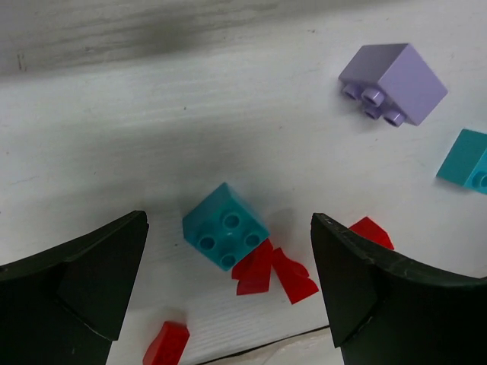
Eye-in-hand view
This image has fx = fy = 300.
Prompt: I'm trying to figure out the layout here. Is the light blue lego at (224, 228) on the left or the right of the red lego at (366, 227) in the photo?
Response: left

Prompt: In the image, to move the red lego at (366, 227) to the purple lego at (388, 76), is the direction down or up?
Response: up

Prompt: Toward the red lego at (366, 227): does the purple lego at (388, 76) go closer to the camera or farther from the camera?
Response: farther

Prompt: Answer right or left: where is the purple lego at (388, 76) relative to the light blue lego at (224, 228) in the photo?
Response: right

